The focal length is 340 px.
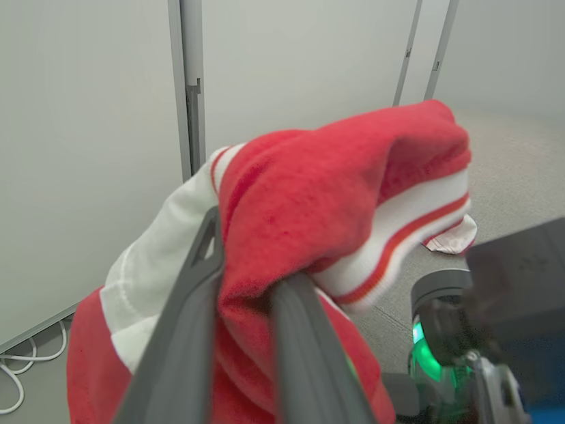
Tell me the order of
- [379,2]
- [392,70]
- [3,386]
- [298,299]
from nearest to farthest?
[298,299] → [3,386] → [379,2] → [392,70]

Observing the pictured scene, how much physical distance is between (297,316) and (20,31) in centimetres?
58.6

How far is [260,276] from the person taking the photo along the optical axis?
77mm

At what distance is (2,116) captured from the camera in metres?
0.45

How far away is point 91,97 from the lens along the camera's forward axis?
0.53 metres

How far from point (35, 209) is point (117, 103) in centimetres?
23.8

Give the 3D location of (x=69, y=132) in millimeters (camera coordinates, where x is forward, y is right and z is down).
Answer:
(529, -366, -137)

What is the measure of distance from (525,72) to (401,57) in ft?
1.40

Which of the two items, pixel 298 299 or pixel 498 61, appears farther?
pixel 498 61

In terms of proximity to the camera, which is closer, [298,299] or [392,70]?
[298,299]

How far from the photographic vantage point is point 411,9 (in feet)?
4.07

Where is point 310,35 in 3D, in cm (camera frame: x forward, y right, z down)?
(88.9, 7.8, -48.2)

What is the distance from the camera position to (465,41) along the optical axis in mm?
1215

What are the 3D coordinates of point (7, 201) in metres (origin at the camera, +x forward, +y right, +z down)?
(0.496, -0.451, -0.016)

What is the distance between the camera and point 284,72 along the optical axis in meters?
0.88

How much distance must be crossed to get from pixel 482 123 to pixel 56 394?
1.18 m

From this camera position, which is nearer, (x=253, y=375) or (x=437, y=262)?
(x=253, y=375)

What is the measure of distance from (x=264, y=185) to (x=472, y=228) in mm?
448

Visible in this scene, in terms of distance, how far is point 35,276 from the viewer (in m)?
0.58

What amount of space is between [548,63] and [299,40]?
83.1cm

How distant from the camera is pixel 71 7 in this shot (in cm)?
45.4

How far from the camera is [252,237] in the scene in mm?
79

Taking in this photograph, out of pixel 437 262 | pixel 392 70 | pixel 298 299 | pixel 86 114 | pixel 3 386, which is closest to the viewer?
pixel 298 299
